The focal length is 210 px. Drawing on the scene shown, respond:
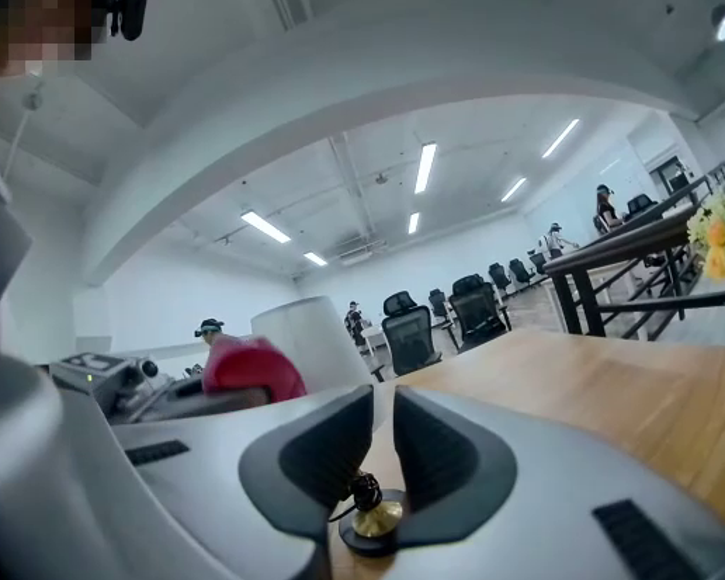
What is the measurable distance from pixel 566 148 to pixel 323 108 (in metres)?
5.625

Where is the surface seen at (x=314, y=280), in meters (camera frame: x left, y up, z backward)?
(1.291, 0.255, -5.625)

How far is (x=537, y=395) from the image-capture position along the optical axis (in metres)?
0.417

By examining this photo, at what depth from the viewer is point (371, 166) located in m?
3.305

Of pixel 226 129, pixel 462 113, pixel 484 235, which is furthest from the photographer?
pixel 484 235

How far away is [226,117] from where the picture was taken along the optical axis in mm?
991

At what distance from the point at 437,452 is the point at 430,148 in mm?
3011

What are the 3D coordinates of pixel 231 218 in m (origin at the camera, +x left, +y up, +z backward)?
(2.234, 1.174, -3.224)

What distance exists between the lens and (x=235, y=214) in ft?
10.415

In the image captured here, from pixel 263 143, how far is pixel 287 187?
2.310 m

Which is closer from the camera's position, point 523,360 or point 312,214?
point 523,360

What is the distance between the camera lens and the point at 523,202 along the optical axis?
4772 mm

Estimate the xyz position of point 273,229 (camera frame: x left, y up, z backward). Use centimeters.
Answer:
(143.7, 94.8, -322.9)

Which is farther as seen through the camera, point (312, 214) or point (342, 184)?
point (312, 214)

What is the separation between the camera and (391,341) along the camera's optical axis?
1.948m

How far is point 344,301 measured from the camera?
214.29 inches

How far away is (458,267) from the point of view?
5.066 meters

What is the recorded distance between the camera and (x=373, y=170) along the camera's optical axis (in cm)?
342.8

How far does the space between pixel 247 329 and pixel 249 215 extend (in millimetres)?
2170

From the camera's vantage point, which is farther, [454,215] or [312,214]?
[454,215]

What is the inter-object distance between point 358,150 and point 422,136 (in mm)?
1074

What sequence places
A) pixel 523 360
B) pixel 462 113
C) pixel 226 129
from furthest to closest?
pixel 462 113 > pixel 226 129 > pixel 523 360

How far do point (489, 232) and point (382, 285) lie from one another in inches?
127.64
